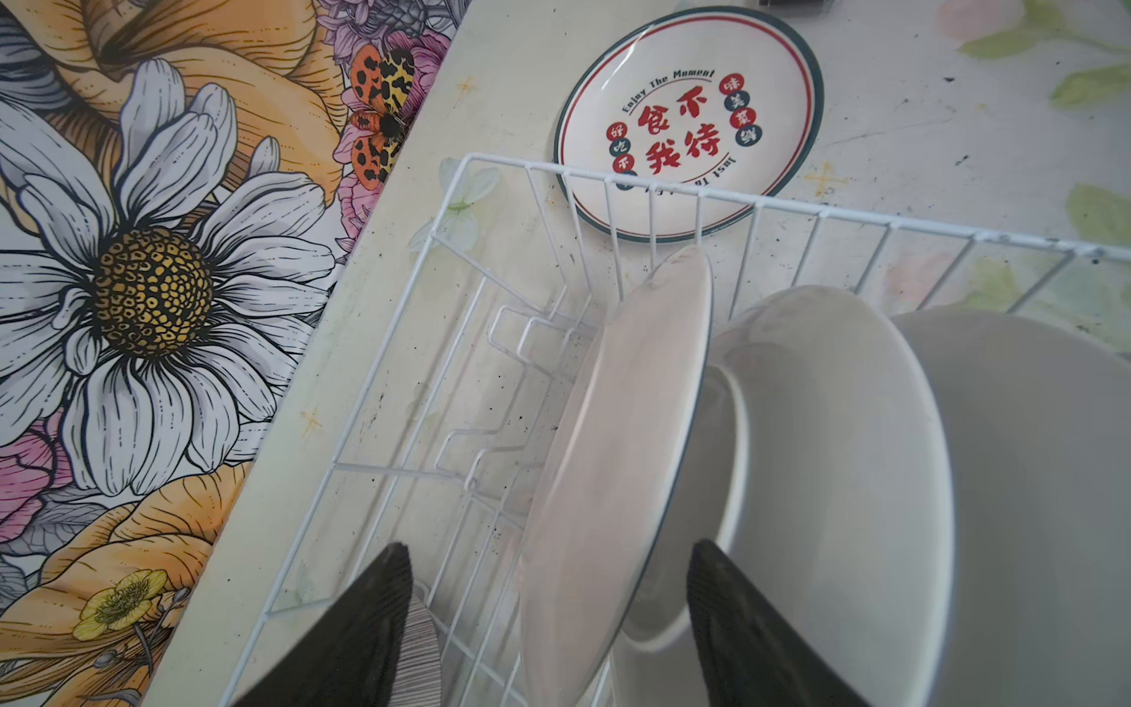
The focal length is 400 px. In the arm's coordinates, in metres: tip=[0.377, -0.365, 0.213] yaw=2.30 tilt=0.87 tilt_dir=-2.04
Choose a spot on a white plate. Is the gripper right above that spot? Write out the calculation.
White plate: at (1015, 602)
Going straight down, the gripper lands at: (661, 514)
Gap right in the picture ≈ 0.098 m
Gap up in the picture ≈ -0.006 m
Picture right, in the arm's axes = (cos(yaw), sin(yaw)) = (cos(2.30), sin(2.30)) = (-0.666, 0.746)
Picture up, in the arm's axes = (-sin(yaw), cos(yaw)) = (-0.746, -0.666)
Move = gap right × picture right + gap up × picture up = 0.098 × (-0.666, 0.746) + (-0.006) × (-0.746, -0.666) = (-0.061, 0.077) m
Target = tip + move = (0.377, -0.365) + (-0.061, 0.077) = (0.316, -0.288) m
Distance to move = √((-0.061)² + 0.077²) = 0.098 m
Lined up (within 0.02 m)? 0.098 ≥ 0.02, so no
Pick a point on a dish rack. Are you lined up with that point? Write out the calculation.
Dish rack: at (430, 479)
Going straight down, the gripper lands at: (661, 514)
Gap right in the picture ≈ -0.189 m
Gap up in the picture ≈ 0.023 m
Picture right, in the arm's axes = (cos(yaw), sin(yaw)) = (cos(2.30), sin(2.30)) = (-0.666, 0.746)
Picture up, in the arm's axes = (-sin(yaw), cos(yaw)) = (-0.746, -0.666)
Move = gap right × picture right + gap up × picture up = -0.189 × (-0.666, 0.746) + 0.023 × (-0.746, -0.666) = (0.109, -0.156) m
Target = tip + move = (0.377, -0.365) + (0.109, -0.156) = (0.486, -0.521) m
Distance to move = √(0.109² + (-0.156)²) = 0.190 m
Lined up (within 0.02 m)? 0.190 ≥ 0.02, so no
